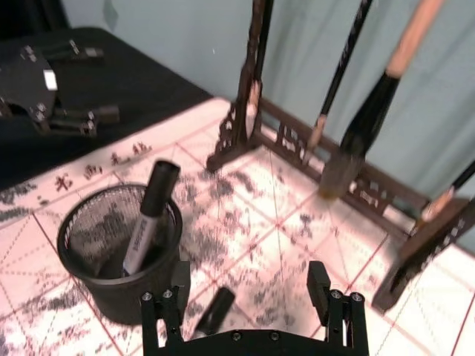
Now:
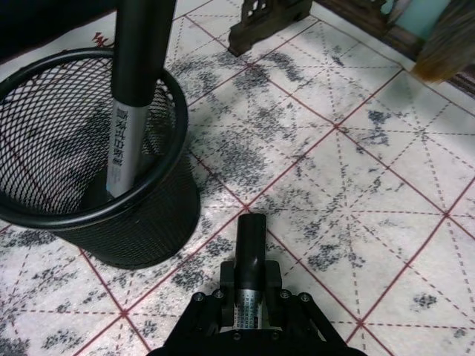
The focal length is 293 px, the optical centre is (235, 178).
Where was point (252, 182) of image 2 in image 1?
[219, 264]
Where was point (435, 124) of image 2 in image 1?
[343, 225]
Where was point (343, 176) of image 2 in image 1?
[281, 259]
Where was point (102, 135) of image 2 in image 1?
[114, 228]
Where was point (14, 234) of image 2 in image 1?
[44, 301]
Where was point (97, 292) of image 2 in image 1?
[105, 344]
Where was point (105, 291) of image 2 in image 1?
[111, 343]
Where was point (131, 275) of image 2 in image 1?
[131, 331]
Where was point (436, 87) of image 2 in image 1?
hidden
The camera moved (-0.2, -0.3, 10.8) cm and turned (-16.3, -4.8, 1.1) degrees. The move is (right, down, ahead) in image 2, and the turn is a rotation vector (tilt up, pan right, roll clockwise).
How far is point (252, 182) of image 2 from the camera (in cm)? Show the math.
Match in image 1: (219, 264)
Lens distortion: small
Without the rotation = (219, 264) rotated by (16.3, 4.8, -1.1) degrees = (245, 178)
Parallax in x = 245 - 252 = -7 px, too small to triangulate
Depth ≈ 21.3 cm
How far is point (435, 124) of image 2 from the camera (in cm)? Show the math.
Match in image 1: (343, 225)
Lens distortion: small
Without the rotation = (343, 225) rotated by (16.3, 4.8, -1.1) degrees = (372, 139)
Parallax in x = 372 - 435 = -63 px
Pixels from centre = 372 - 235 = 137 px
Depth = (focal length × move right - pixels from centre × move ahead) / parallax = (293 × (-0.2) - 137 × 10.8) / (-63) = (-58.6 - 1479.6) / (-63) = -1538.2 / (-63) = 24.4 cm
